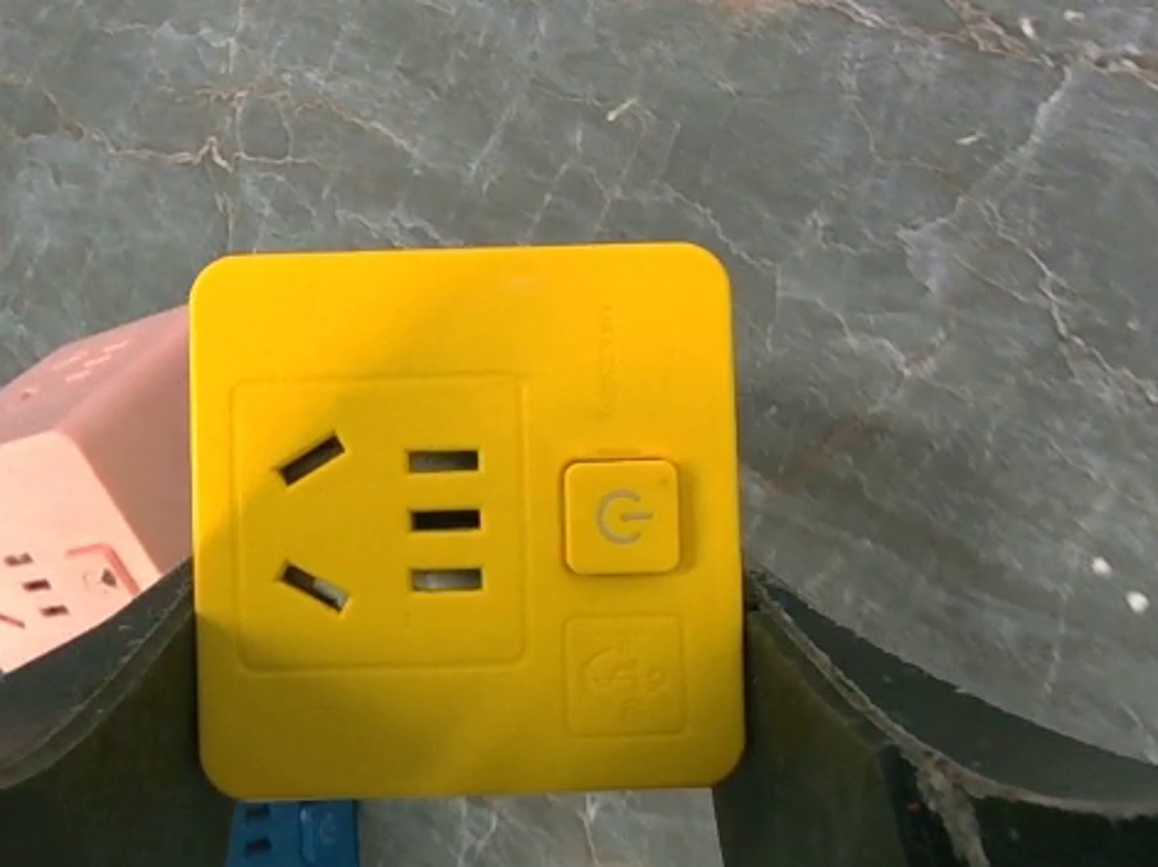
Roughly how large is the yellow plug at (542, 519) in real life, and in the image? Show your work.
Real size ~ 5.8 cm
Edge pixels: (196, 529), (738, 514)
Size in the image = sqrt((738 - 196)**2 + (529 - 514)**2) = 542 px
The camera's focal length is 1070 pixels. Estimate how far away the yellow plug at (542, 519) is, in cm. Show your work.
Distance = focal length * real size / size in the image = 1070 * 5.8 / 542 = 11.5 cm
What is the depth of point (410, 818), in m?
0.230
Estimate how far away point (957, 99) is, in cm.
19.4
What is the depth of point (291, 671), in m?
0.114
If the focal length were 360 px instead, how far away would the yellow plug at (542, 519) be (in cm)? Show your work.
Distance = focal length * real size / size in the image = 360 * 5.8 / 542 = 3.9 cm
